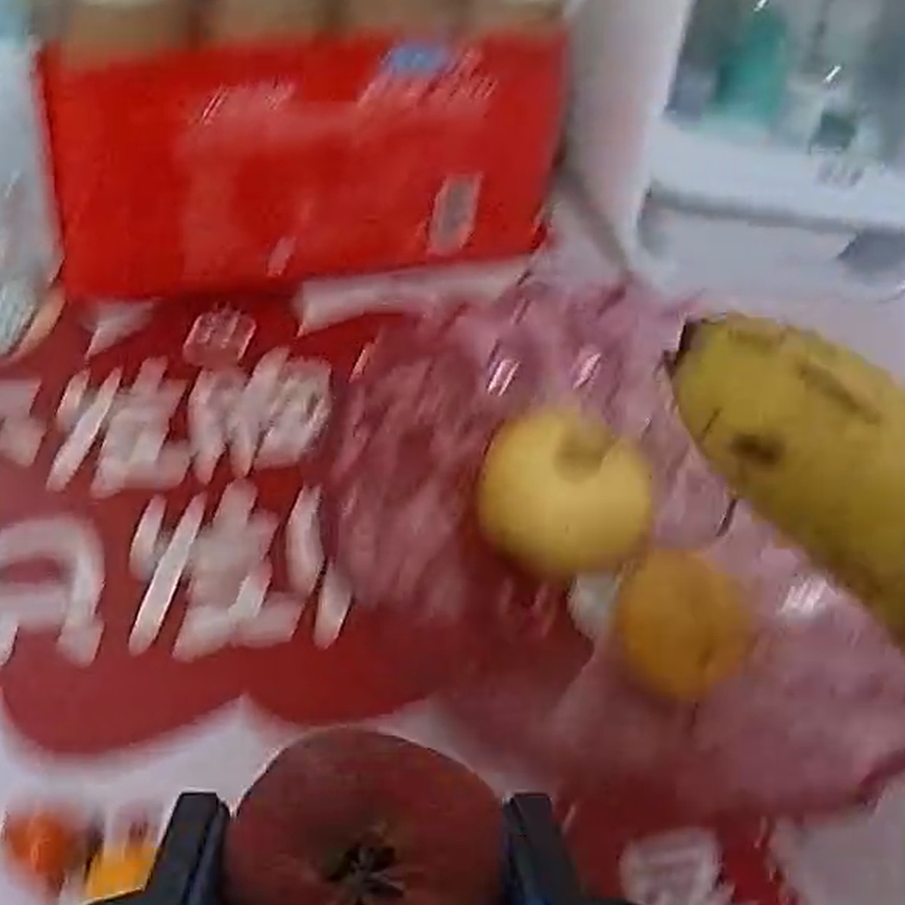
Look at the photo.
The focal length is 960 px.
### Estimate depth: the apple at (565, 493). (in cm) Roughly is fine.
Approx. 35 cm

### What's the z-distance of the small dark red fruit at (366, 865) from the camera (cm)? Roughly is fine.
Approx. 10 cm

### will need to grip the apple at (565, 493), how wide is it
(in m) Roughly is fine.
Approx. 0.07 m

